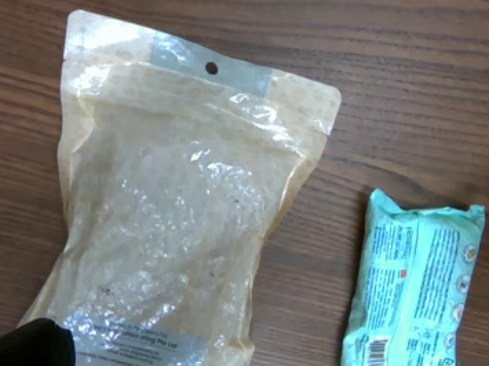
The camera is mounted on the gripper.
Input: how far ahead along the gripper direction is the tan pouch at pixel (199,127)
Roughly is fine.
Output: About 17 cm.
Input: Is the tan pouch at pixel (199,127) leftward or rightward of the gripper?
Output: Left!
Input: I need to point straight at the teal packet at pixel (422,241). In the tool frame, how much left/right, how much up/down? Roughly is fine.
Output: Go 9 cm right and 8 cm down.
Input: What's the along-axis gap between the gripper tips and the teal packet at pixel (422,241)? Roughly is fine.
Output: 16 cm.
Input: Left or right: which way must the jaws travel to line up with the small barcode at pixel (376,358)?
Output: I'm going with right.
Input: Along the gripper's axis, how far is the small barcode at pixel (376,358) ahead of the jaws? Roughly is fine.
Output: The small barcode at pixel (376,358): 14 cm.
